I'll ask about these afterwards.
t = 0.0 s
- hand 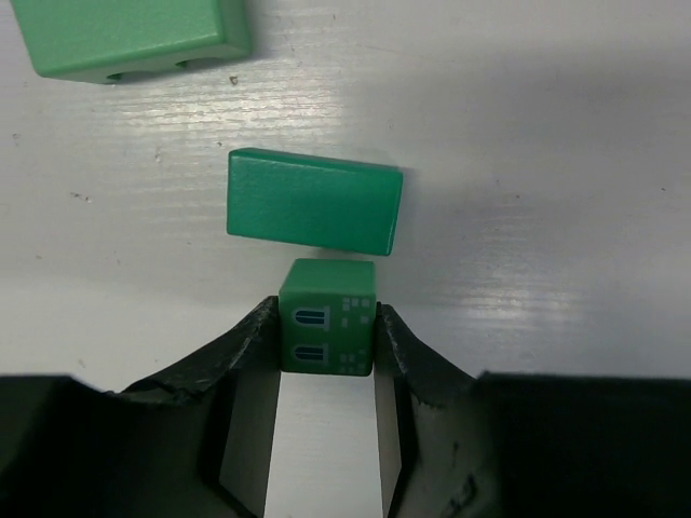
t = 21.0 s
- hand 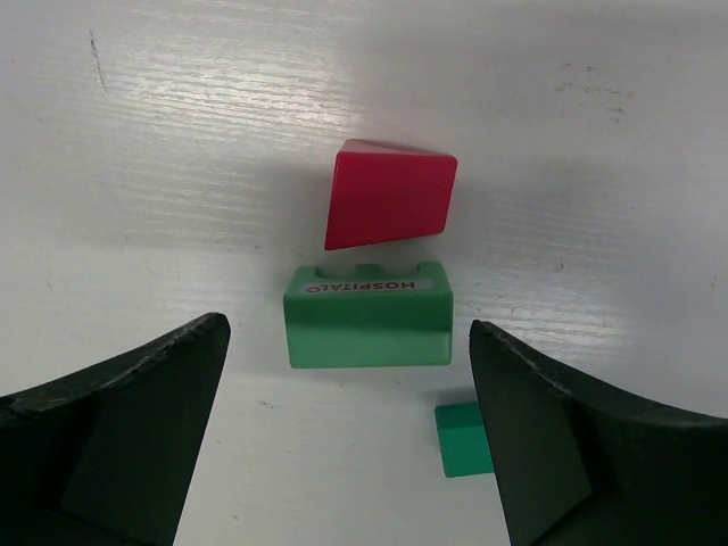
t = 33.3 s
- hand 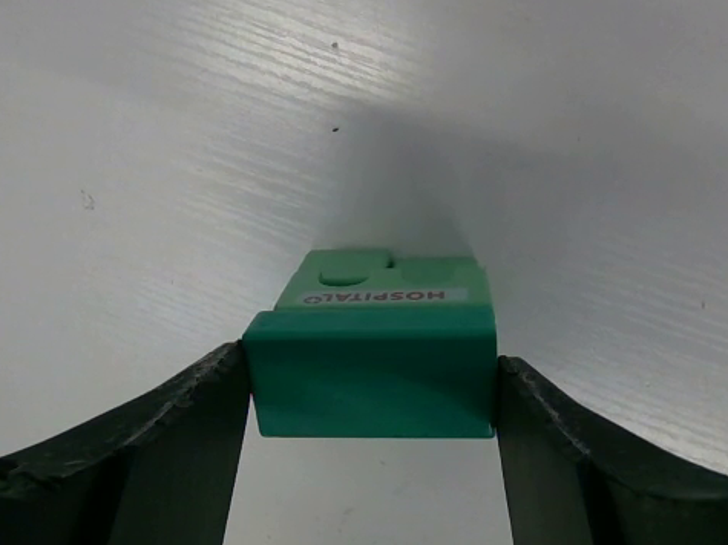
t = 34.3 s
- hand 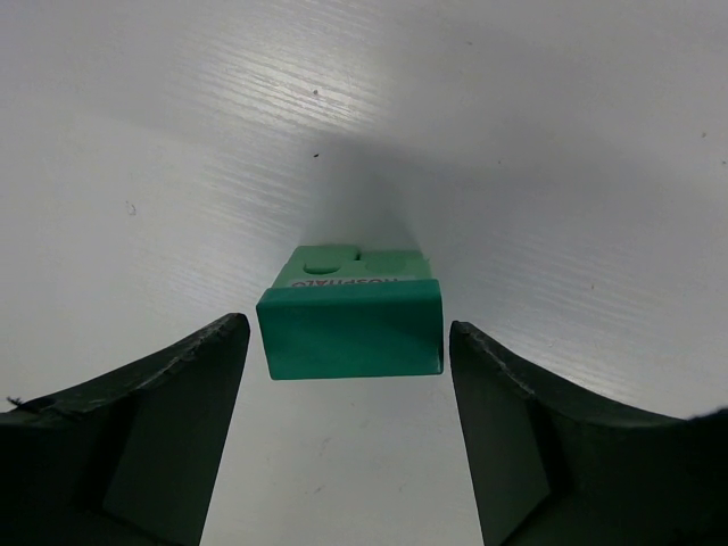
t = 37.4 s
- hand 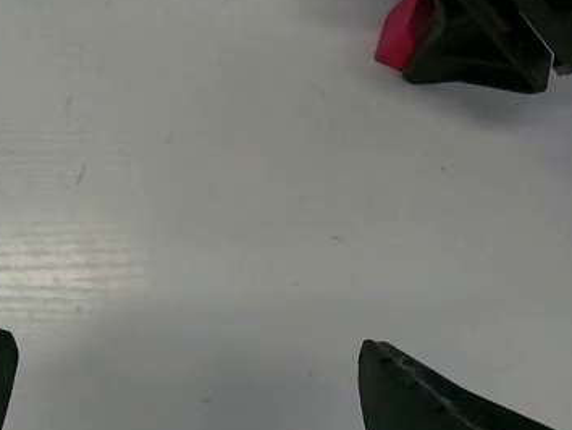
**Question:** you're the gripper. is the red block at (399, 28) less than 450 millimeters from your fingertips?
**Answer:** yes

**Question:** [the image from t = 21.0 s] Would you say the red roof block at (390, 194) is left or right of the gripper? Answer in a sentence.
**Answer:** In the photo, the red roof block at (390, 194) is found to the right of the gripper.

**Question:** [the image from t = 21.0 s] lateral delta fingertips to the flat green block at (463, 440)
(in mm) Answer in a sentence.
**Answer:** The left/right displacement of the flat green block at (463, 440) relative to the tool tip is 49 millimeters right.

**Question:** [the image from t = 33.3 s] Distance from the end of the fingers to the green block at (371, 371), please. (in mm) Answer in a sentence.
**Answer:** Measured at the fingertips, my distance to the green block at (371, 371) is 7 millimeters.

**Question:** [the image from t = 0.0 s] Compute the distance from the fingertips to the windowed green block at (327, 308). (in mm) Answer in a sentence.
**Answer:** From the end effector fingertips to the windowed green block at (327, 308) it is 20 millimeters.

